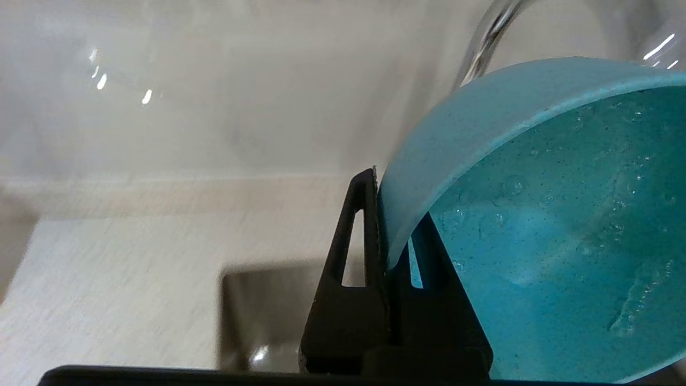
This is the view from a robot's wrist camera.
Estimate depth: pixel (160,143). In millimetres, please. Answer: 418 millimetres
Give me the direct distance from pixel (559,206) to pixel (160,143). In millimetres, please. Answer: 419 millimetres
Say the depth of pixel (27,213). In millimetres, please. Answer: 418 millimetres
